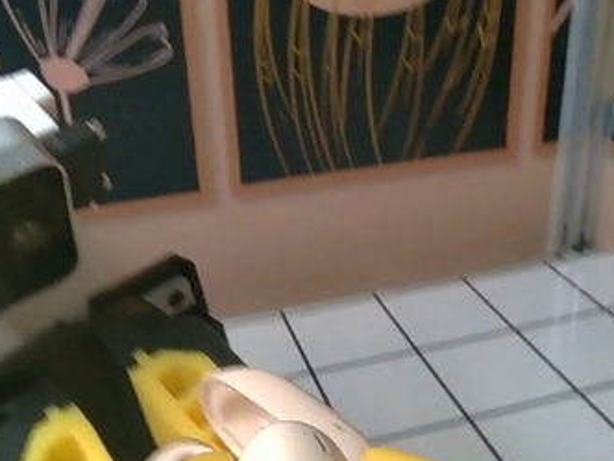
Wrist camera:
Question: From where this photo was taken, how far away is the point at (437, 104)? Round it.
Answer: The camera is 79 centimeters from the point at (437, 104).

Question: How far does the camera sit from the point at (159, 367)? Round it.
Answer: 19 centimeters from the camera.

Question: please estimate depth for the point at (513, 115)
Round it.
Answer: Approximately 82 centimeters.

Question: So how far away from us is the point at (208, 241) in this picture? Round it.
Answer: Estimated at 77 centimeters.

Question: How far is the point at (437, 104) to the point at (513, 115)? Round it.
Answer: Around 10 centimeters, point to point.

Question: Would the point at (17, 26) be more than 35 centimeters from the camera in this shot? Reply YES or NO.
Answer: YES

